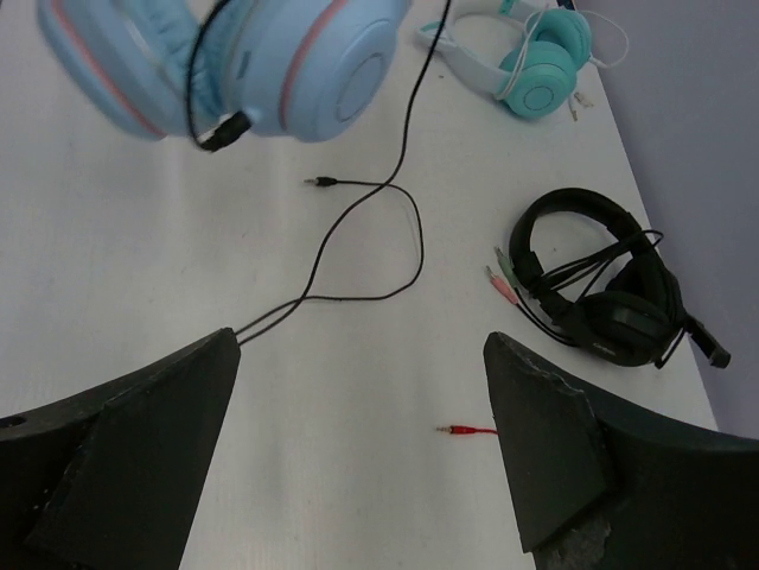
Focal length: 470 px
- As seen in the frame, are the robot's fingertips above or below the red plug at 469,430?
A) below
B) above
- B
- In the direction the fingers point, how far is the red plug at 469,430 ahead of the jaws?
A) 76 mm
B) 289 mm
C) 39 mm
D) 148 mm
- A
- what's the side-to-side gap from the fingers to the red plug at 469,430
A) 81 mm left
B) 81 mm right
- B
